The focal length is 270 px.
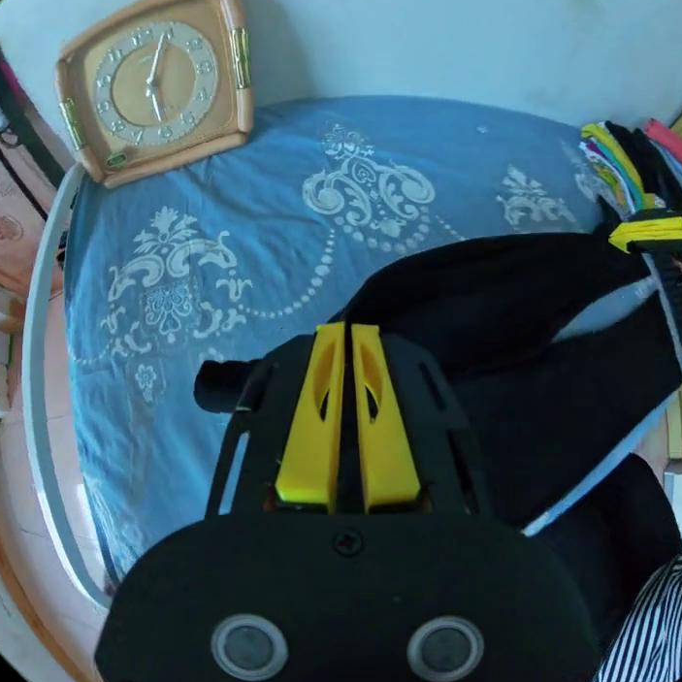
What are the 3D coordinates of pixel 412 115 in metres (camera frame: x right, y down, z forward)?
(0.186, -0.591, 0.556)

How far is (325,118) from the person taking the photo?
1.748ft

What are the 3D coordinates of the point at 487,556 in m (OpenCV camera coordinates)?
(0.031, 0.046, 0.042)

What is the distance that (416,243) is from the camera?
466 mm

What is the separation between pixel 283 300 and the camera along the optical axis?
0.429m

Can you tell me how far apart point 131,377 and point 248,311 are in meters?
0.239

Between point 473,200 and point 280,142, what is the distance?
445 millimetres

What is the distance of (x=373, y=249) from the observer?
45.8 cm

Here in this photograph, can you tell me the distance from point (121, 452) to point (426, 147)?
34.46 inches

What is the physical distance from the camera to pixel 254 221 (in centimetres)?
45.9

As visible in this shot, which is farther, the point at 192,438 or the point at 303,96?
the point at 303,96

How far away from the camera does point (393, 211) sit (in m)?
0.479

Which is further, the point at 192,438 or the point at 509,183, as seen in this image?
the point at 509,183

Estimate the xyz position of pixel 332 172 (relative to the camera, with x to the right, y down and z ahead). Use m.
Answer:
(-0.019, -0.342, 0.493)

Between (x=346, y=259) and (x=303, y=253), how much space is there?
0.247ft

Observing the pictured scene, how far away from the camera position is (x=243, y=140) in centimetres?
49.0

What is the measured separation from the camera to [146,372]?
388 mm

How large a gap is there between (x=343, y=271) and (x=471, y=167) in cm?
42.9

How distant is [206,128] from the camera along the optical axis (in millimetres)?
459

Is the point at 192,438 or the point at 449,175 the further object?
the point at 449,175

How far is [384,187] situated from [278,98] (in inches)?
16.60
